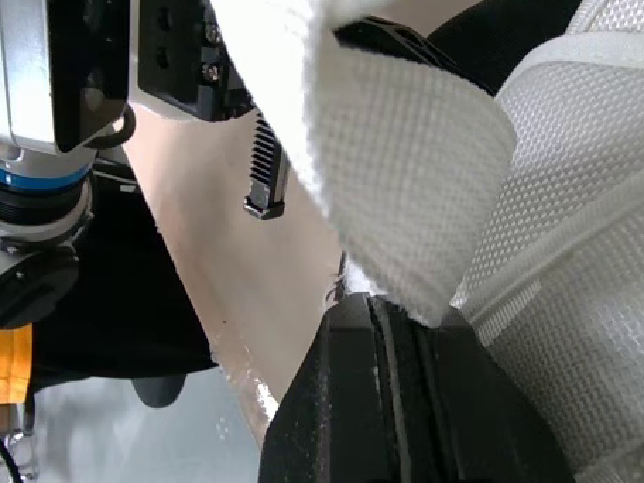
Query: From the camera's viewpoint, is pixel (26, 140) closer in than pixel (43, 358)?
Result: yes
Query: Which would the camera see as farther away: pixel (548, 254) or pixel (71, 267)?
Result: pixel (71, 267)
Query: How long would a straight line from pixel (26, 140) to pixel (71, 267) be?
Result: approximately 21.6 centimeters
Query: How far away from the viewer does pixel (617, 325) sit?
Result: approximately 7.1 centimeters
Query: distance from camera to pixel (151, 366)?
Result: approximately 85.3 centimeters
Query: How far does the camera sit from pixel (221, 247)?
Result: approximately 31.0 centimeters
